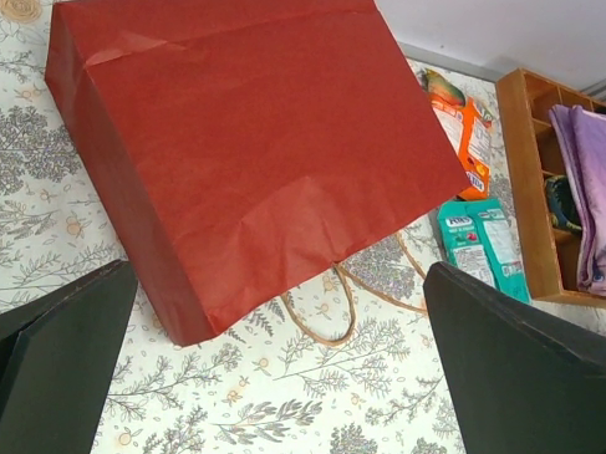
Question: What's the z-distance of the point at (558,336) from the camera?
(1) 6.0 cm
(2) 4.0 cm
(3) 2.7 cm
(4) 9.0 cm
Answer: (4) 9.0 cm

Question: What's the z-distance of the point at (19,411) from the camera?
(1) 13.0 cm
(2) 8.6 cm
(3) 19.7 cm
Answer: (2) 8.6 cm

Question: What's the z-distance of the point at (331,18) from the camera?
(1) 73.3 cm
(2) 45.6 cm
Answer: (2) 45.6 cm

Question: What's the z-distance of the point at (66,253) from the camera?
(1) 27.7 cm
(2) 40.0 cm
(3) 19.2 cm
Answer: (2) 40.0 cm

Question: What's the z-distance of the point at (112,368) from the camera?
(1) 13.2 cm
(2) 25.3 cm
(3) 92.4 cm
(4) 48.3 cm
Answer: (1) 13.2 cm

Question: What's the z-distance of the point at (85,193) from the camera?
(1) 13.9 cm
(2) 42.0 cm
(3) 24.2 cm
Answer: (2) 42.0 cm

Question: Camera-to-point at (433,394) range?
(1) 54.5 cm
(2) 27.9 cm
Answer: (1) 54.5 cm

Question: How far apart are the point at (558,336) and the point at (66,253) in real space, point to point?
(1) 74.5 cm
(2) 21.0 cm
(3) 39.6 cm
Answer: (3) 39.6 cm

